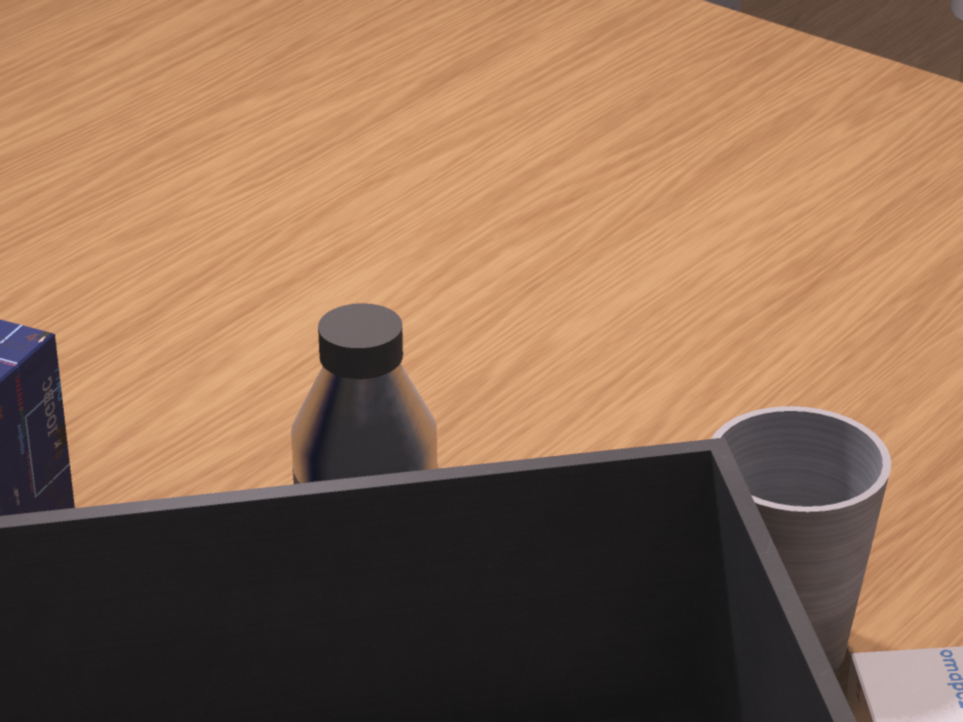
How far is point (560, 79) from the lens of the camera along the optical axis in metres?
1.38

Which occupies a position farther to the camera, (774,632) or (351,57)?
(351,57)

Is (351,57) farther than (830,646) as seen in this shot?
Yes

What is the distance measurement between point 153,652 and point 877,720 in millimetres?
258

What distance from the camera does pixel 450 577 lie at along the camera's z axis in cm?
88.0

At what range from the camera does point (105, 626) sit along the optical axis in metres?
0.86

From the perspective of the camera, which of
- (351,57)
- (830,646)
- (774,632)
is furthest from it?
(351,57)

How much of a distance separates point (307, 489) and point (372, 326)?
70 mm

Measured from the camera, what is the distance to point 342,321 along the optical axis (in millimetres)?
893

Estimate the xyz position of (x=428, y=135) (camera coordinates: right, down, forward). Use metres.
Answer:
(-0.028, -0.119, 1.325)

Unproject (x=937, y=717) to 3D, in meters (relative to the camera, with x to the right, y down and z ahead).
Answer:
(0.163, 0.127, 0.897)

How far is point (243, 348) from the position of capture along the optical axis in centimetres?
115.1

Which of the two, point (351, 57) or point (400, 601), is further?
point (351, 57)

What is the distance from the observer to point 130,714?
887 mm

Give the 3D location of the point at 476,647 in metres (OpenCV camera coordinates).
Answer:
(-0.002, 0.102, 0.899)

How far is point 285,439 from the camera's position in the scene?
1.09 m

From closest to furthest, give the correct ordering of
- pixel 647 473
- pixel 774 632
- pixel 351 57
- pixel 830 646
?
1. pixel 774 632
2. pixel 647 473
3. pixel 830 646
4. pixel 351 57

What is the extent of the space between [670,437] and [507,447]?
7.1 cm

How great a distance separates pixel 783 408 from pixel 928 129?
1.390 ft

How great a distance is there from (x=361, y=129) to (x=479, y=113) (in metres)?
0.07

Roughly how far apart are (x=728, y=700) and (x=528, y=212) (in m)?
0.42

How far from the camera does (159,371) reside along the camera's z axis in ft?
3.72

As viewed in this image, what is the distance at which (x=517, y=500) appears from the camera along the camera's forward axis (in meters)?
0.87
